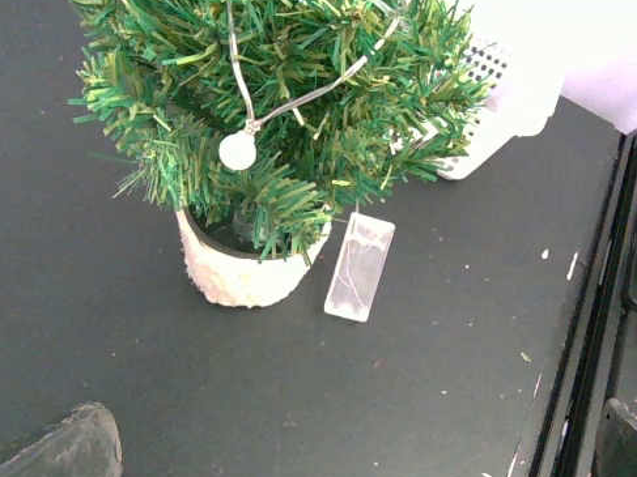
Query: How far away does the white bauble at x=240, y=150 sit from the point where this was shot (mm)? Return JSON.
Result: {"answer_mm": 221}
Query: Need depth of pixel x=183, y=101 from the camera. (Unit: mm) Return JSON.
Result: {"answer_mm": 248}
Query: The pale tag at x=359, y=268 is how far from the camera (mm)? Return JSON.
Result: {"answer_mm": 377}
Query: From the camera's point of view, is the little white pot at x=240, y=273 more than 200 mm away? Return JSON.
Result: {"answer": true}
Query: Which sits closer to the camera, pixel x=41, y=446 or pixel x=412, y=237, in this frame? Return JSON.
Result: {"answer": "pixel x=41, y=446"}
